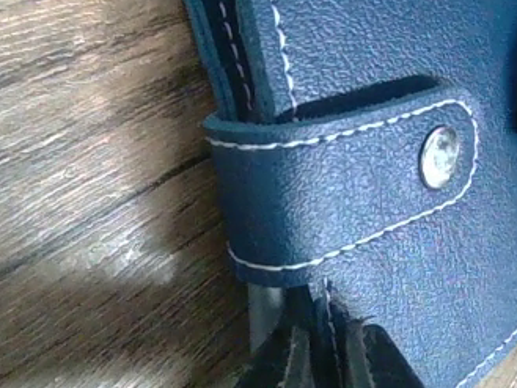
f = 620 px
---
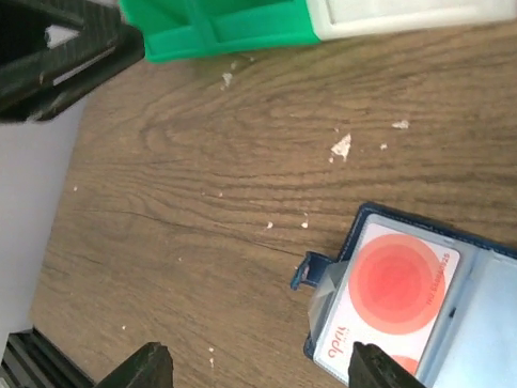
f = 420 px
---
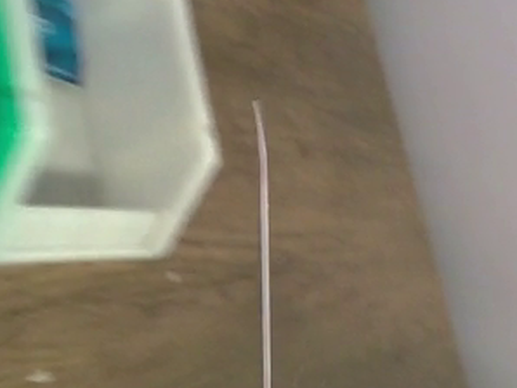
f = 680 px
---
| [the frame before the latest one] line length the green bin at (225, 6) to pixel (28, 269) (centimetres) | 54 |
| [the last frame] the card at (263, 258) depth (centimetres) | 49 |
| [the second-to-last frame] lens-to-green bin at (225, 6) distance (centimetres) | 36 |
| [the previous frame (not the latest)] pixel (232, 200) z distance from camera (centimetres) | 35 |
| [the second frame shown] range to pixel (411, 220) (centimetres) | 24 |
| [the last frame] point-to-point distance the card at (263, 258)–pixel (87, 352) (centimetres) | 17 |
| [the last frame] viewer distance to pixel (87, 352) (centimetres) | 35 |
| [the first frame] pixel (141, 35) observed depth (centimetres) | 8 |
